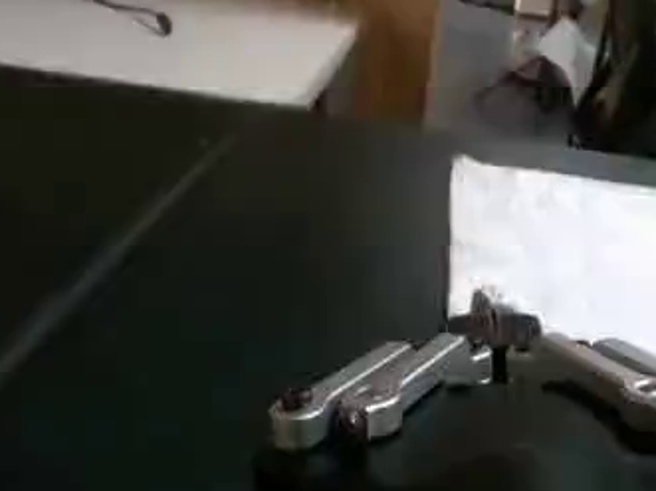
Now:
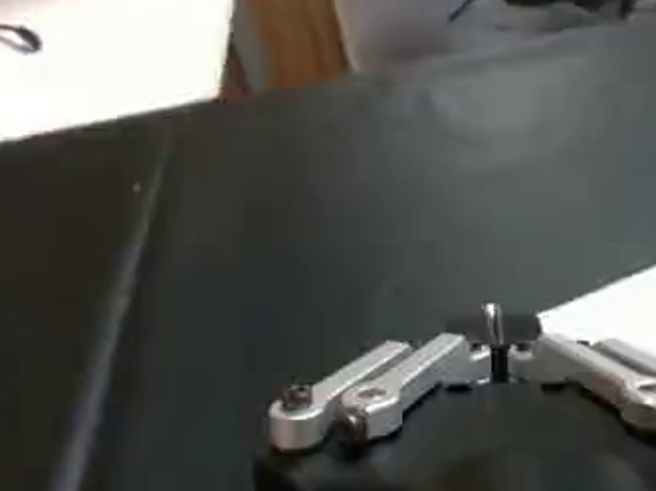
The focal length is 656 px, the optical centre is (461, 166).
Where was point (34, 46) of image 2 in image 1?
[165, 32]
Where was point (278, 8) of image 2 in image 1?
[374, 90]
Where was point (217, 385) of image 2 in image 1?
[210, 295]
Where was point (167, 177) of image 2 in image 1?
[235, 143]
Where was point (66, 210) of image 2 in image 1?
[138, 138]
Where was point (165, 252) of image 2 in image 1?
[209, 191]
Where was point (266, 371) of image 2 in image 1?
[260, 300]
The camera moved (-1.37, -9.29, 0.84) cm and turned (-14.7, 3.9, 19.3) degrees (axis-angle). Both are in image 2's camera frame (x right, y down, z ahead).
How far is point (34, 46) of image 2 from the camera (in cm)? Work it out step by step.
Same point in image 1: (165, 32)
Lens distortion: small
Corrected for the turn = (165, 32) rotated by (14.7, -3.9, -19.3) degrees = (26, -32)
Shift in y = -32 - 46 = -78 px
Pixels from centre = -32 - 166 = -198 px
Depth = (focal length * move down - pixels from centre * move ahead) / shift = (656 * (-9.29) - (-198) * 0.84) / (-78) = (-6094.24 - (-166.32)) / (-78) = -5927.92 / (-78) = 76.0 cm
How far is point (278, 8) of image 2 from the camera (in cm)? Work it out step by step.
Same point in image 1: (374, 90)
Lens distortion: small
Corrected for the turn = (374, 90) rotated by (14.7, -3.9, -19.3) degrees = (271, -44)
Shift in y = -44 - 8 = -52 px
Pixels from centre = -44 - 166 = -210 px
Depth = (focal length * move down - pixels from centre * move ahead) / shift = (656 * (-9.29) - (-210) * 0.84) / (-52) = (-6094.24 - (-176.4)) / (-52) = -5917.84 / (-52) = 113.8 cm
